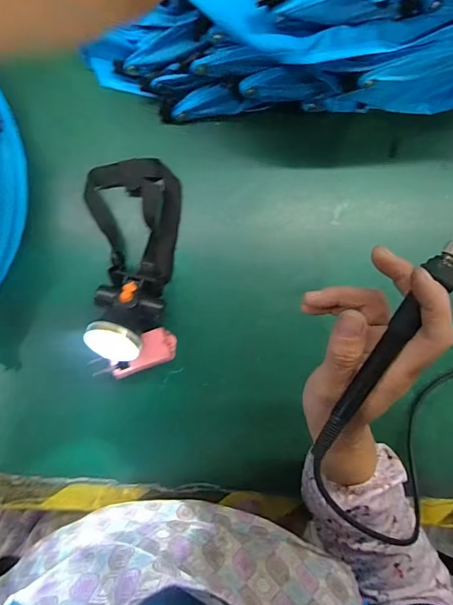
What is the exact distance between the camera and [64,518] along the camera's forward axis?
16.62 inches

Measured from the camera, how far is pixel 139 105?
0.484 metres

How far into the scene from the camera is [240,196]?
465 mm

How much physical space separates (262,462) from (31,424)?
25.2 cm

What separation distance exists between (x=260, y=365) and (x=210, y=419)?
0.080 meters

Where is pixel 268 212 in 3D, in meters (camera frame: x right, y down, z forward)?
(0.050, -0.107, 0.461)

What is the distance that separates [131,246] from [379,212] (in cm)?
29.6

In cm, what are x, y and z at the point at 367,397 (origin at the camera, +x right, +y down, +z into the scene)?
(9.3, 6.2, 25.6)

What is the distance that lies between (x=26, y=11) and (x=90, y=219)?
1.095 ft

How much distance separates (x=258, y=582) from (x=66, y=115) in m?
0.503

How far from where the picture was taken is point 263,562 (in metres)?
0.274

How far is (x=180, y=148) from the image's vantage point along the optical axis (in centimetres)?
47.7

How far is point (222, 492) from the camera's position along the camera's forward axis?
40.7 cm

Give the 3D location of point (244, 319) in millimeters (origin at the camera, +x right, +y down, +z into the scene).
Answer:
(21, 19, 442)

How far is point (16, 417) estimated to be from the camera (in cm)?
42.2

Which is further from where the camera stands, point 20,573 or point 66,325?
point 66,325

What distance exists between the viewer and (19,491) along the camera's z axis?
407mm

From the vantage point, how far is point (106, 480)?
409 mm

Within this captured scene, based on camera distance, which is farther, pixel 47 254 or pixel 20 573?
pixel 47 254

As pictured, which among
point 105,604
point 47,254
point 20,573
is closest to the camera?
point 105,604

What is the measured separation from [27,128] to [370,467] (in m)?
0.497

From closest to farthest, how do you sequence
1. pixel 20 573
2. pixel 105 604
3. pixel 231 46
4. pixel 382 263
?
1. pixel 105 604
2. pixel 382 263
3. pixel 20 573
4. pixel 231 46
